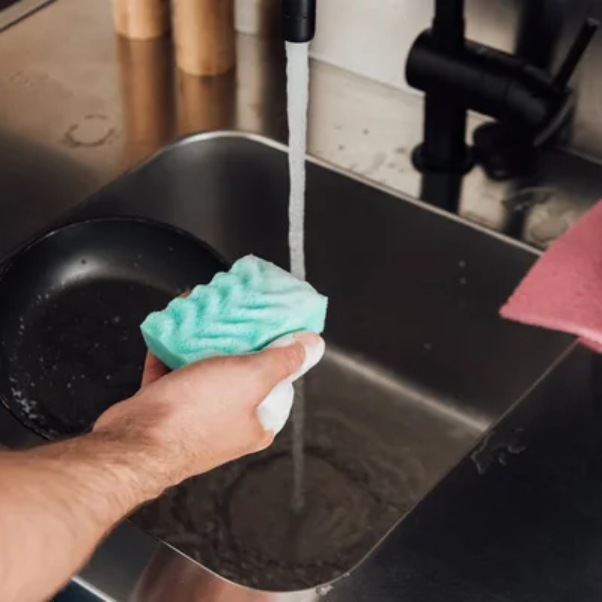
From the teal sponge at column 234, row 315 to the sink basin at column 369, row 367 it is 0.40 meters.
The distance from the camera to the teal sponge at column 234, row 315 is 1.23 meters.
Along the camera's viewing axis, the sink basin is 1.60 meters out.
The surface at column 396, row 492 lies at roughly 1.49 meters from the camera.
